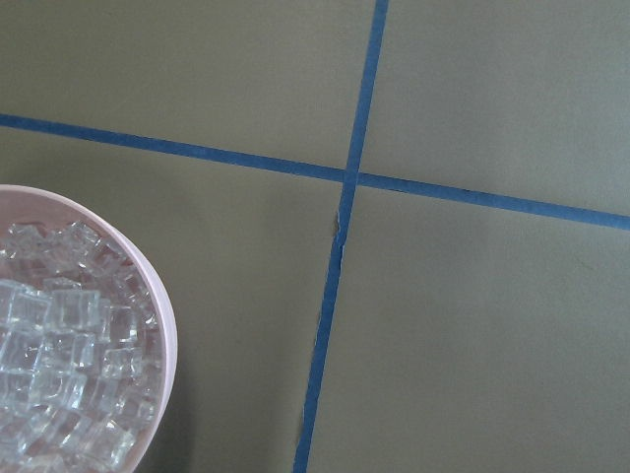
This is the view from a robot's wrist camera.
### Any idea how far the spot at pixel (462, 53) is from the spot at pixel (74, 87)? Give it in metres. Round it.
0.31 m.

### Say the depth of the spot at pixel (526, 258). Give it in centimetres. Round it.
35 cm.

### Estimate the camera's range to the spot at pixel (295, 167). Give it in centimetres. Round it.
36 cm.

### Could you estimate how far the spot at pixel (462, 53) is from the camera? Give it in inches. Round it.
14 in.

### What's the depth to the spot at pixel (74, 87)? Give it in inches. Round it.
15 in.

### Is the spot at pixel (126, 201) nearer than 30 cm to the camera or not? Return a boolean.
False

